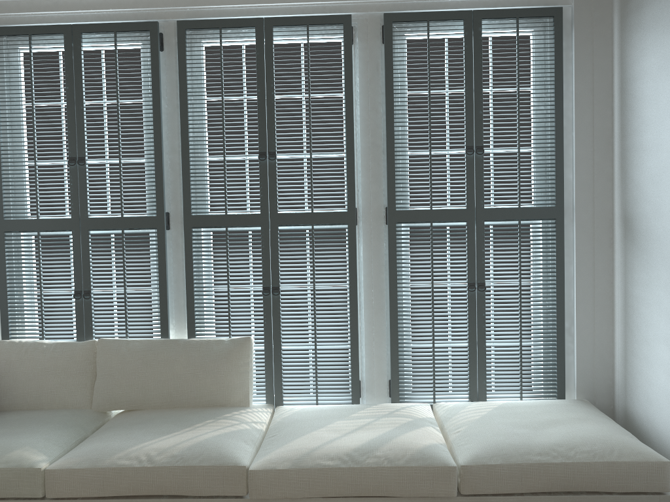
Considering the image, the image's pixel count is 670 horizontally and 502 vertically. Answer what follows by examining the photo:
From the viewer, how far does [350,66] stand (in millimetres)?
2844

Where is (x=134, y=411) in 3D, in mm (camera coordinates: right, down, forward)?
(-968, 776, 2802)

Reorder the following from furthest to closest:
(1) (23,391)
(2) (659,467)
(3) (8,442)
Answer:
(1) (23,391) → (3) (8,442) → (2) (659,467)

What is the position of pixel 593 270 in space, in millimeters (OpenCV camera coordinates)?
(1280, 99, 2871)

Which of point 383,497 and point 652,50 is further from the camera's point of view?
point 652,50

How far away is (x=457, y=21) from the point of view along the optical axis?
2.82 metres

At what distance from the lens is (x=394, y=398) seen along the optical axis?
2.91 meters

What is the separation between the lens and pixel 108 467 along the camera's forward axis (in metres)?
2.20

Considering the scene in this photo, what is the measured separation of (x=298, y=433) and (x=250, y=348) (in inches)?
22.6

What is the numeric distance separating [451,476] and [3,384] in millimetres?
2163

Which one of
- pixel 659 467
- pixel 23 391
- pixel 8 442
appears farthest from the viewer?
pixel 23 391

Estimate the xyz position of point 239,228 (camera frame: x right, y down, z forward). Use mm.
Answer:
(-492, -117, 2999)

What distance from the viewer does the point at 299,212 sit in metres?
2.88

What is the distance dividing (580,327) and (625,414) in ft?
1.47

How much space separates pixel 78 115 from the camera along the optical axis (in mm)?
2897

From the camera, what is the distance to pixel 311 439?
235 cm

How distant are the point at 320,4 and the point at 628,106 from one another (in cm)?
154

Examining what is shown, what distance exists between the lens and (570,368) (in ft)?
9.61

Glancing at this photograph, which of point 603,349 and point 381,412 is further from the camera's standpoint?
point 603,349

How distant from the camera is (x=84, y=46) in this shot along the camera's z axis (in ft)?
9.48

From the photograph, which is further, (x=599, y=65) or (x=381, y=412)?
(x=599, y=65)

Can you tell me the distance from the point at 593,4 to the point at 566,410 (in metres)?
1.93

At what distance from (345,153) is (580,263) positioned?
1.29 metres
